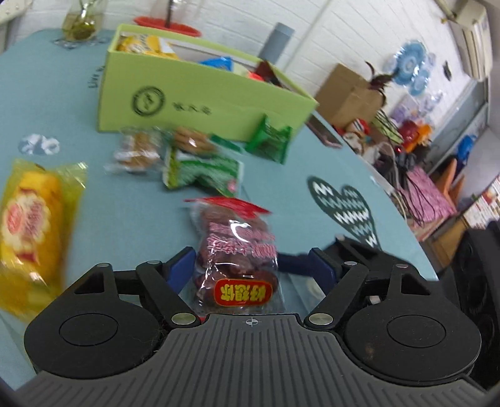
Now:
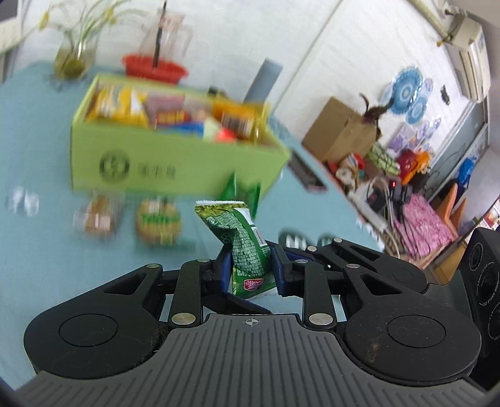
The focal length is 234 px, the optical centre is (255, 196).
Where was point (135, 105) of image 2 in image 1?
[165, 47]
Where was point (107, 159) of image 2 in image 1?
[141, 95]
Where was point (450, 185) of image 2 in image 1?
[449, 161]
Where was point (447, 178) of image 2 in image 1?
[446, 153]
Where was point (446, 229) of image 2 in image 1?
[445, 202]
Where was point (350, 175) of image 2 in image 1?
[356, 140]
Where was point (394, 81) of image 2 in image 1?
[398, 52]
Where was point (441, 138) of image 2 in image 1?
[442, 113]
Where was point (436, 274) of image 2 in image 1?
[436, 249]
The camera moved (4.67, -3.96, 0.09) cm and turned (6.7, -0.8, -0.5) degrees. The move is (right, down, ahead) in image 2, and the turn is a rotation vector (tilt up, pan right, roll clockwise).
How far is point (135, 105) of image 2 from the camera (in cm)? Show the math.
Same point in image 1: (165, 47)
Lens distortion: too large to triangulate
Depth by eye ≈ 25.3 cm
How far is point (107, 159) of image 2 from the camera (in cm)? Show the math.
Same point in image 1: (141, 95)
Lens distortion: too large to triangulate
Depth by eye ≈ 20.7 cm
